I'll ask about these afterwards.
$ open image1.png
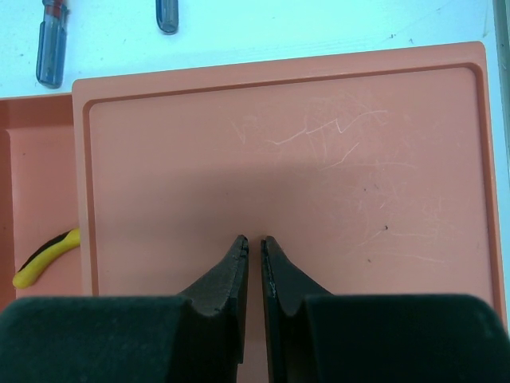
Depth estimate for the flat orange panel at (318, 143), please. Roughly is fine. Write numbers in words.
One hundred forty-three millimetres.

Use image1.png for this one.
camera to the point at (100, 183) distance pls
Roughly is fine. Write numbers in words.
One hundred fifty-four millimetres.

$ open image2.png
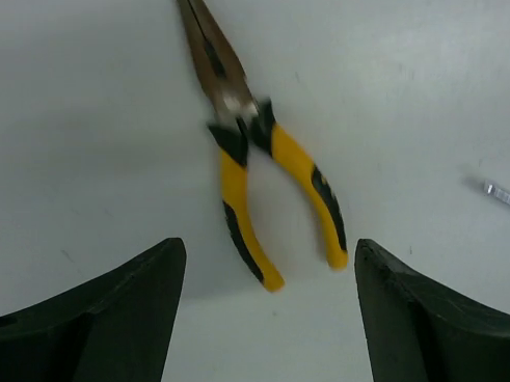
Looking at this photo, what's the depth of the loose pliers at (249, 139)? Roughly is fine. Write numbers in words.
Two hundred four millimetres.

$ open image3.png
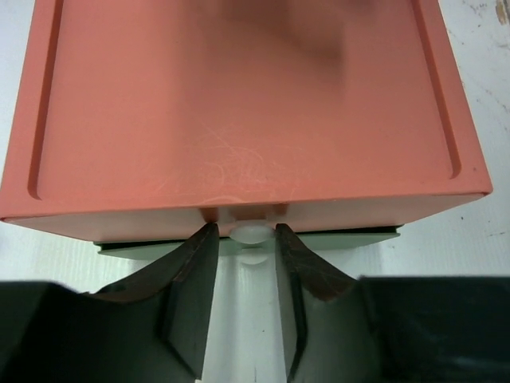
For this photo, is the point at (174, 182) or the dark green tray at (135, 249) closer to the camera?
The point at (174, 182).

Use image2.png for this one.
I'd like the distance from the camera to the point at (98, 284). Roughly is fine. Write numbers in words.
One hundred two millimetres.

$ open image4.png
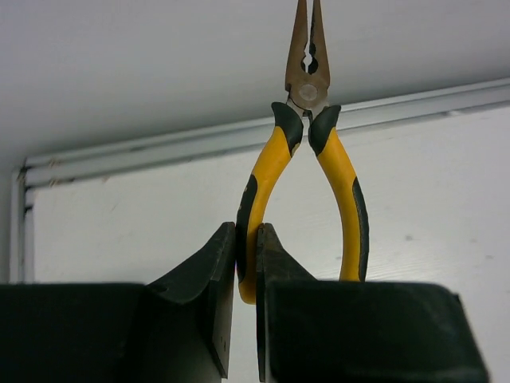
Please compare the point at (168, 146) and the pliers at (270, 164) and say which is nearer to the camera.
The pliers at (270, 164).

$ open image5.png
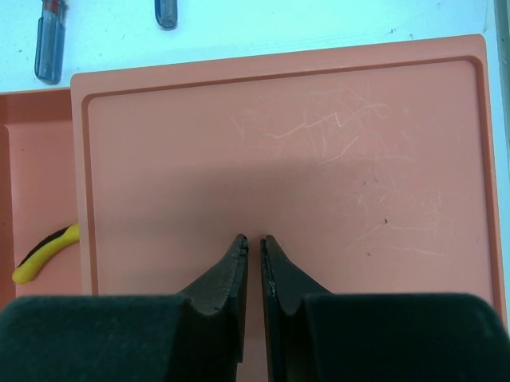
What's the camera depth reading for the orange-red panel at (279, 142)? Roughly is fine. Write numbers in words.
One hundred forty-four millimetres.

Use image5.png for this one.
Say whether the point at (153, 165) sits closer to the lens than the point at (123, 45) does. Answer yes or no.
Yes.

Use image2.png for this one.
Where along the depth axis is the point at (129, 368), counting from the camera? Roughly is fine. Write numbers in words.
Ninety-eight millimetres.

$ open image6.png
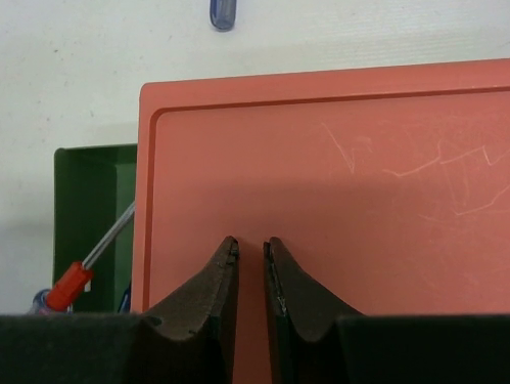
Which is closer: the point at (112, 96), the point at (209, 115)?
The point at (209, 115).

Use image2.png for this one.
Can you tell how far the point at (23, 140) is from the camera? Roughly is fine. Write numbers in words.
Two hundred fifteen millimetres.

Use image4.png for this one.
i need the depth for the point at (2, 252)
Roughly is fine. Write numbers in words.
Three hundred eighty-four millimetres.

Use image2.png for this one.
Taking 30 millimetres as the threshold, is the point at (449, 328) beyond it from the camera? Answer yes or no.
Yes.

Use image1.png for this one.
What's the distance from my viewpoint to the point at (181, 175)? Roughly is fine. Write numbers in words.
One hundred fifty millimetres.

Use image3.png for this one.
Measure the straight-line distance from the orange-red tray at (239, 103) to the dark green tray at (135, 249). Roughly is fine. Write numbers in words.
One hundred sixteen millimetres.

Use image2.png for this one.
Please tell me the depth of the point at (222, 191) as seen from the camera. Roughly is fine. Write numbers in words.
Two hundred twelve millimetres.

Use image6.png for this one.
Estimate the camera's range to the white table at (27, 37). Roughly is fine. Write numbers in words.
Three hundred fifty-eight millimetres.

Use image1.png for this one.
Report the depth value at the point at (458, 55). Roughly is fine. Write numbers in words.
One hundred thirty-five millimetres.

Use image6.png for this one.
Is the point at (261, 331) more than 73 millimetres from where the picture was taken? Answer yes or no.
Yes.

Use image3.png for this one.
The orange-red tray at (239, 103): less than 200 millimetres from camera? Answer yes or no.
Yes.

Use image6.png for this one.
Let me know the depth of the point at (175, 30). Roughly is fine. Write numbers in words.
Three hundred twenty-six millimetres.

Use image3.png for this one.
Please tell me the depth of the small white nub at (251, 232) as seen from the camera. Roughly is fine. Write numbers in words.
One hundred fifty millimetres.

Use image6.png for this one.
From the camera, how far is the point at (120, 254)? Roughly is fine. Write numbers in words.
Three hundred sixteen millimetres.

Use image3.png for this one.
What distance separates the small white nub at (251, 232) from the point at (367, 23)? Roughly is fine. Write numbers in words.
One hundred eight millimetres.

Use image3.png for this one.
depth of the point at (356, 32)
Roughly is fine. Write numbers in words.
One hundred thirty-five millimetres.

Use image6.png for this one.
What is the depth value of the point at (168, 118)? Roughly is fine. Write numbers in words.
One hundred sixty-three millimetres.

